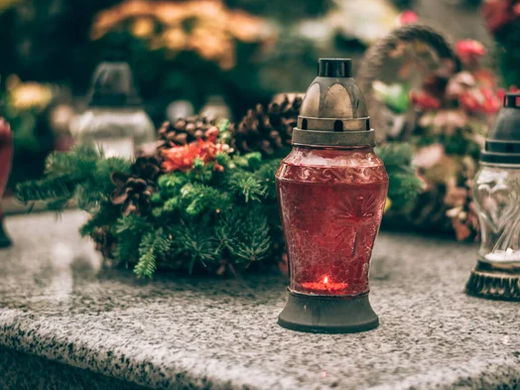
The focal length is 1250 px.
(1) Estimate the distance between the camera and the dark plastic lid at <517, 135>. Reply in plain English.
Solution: 1.20 metres, roughly.
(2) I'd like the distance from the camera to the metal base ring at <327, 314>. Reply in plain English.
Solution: I'd say 1.09 metres.
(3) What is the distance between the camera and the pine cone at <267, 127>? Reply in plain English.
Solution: 1.31 metres, roughly.
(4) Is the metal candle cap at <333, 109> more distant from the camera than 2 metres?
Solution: No
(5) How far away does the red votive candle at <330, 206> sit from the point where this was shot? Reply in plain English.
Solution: Estimated at 1.07 metres.
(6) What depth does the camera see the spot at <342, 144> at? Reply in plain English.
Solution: That's 1.07 metres.
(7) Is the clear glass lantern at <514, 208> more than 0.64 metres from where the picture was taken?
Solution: Yes
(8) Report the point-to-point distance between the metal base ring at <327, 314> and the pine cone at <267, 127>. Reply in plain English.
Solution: The distance is about 0.28 metres.
